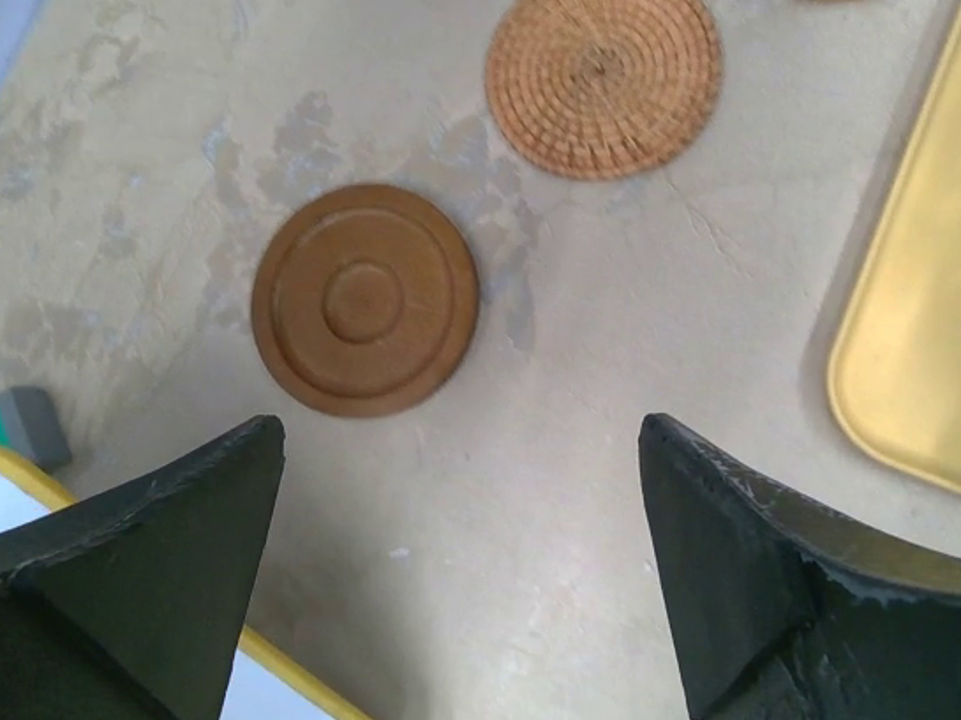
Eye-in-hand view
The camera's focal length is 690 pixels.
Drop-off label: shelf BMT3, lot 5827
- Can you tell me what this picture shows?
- My open gripper is above a worn, pale surface with a smooth brown disc, a round woven mat and part of a yellow tray-like object.
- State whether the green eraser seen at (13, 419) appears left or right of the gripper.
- left
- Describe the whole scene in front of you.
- I'm looking down at a pale surface with stained, worn patches, and my two dark gripper fingers reach in from the bottom corners. A smooth brown disc with circular ridges lies near a round woven mat, and a shiny yellow tray-like object is at the right edge. At the lower left there is a white panel with a yellow border, and a grey block next to it.
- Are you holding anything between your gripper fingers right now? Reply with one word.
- No
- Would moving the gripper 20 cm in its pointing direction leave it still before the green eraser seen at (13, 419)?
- no
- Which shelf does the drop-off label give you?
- Shelf BMT3
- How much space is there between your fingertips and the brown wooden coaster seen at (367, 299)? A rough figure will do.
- 18 cm
